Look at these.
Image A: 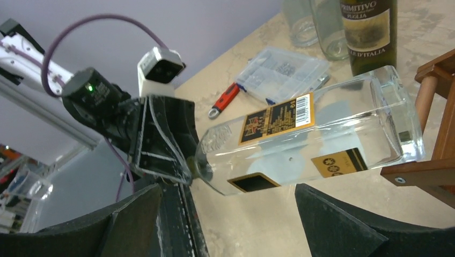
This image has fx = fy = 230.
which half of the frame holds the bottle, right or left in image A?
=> Right
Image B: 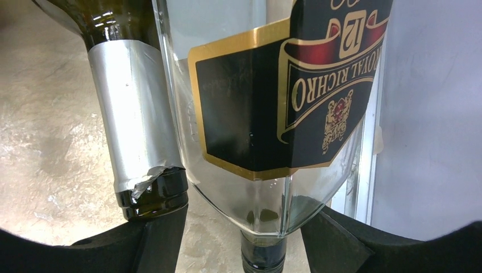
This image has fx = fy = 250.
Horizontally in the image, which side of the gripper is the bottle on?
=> Left
